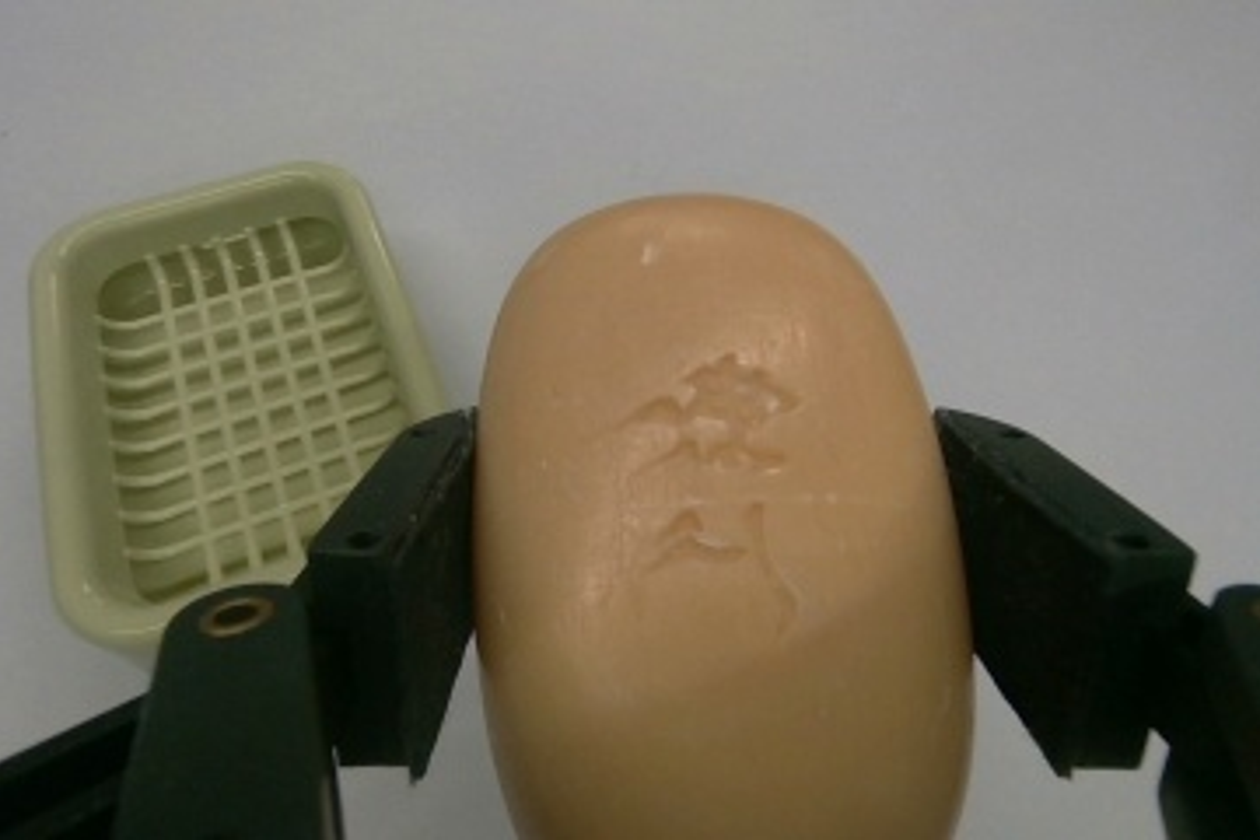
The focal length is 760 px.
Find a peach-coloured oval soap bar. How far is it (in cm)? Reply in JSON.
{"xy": [726, 642], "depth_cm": 7.2}
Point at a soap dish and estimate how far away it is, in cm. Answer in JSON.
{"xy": [236, 376], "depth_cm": 19.0}
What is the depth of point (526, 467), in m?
0.082
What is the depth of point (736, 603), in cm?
7.4
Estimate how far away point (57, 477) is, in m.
0.158
